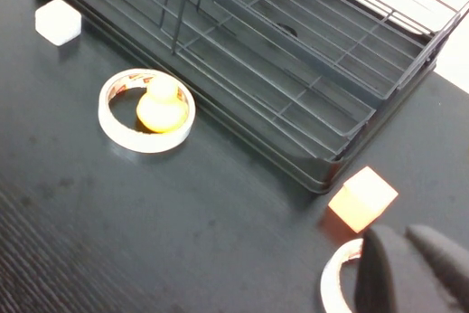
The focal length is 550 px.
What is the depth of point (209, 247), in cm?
46.9
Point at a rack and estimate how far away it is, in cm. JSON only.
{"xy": [271, 87], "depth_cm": 60.5}
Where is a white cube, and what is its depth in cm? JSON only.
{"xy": [59, 22], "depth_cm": 57.2}
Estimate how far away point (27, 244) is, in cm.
43.5
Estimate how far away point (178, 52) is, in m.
0.604
